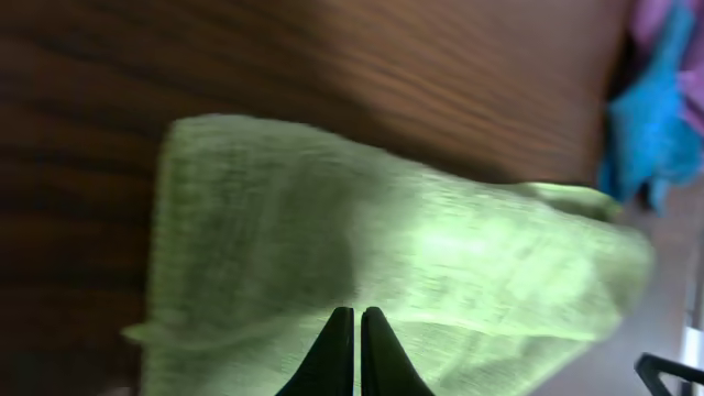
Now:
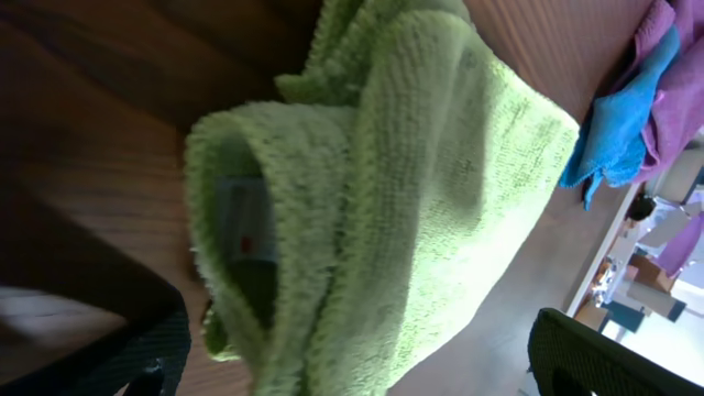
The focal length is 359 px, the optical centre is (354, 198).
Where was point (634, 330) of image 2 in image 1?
out of view
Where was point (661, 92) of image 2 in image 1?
[689, 73]
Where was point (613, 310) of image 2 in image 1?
out of view
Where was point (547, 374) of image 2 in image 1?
on the gripper
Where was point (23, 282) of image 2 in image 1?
out of view
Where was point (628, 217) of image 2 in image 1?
out of view
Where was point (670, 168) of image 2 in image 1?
out of view
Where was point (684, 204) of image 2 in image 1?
out of view
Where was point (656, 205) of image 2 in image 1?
out of view
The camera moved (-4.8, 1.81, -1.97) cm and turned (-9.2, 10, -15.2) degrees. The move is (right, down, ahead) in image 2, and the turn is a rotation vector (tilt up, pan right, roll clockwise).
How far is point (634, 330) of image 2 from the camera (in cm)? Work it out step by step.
Same point in image 1: out of view, so can't triangulate
Estimated depth ≈ 143.7 cm
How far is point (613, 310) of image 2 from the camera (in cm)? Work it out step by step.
Same point in image 1: out of view, so can't triangulate
Estimated depth ≈ 147.1 cm
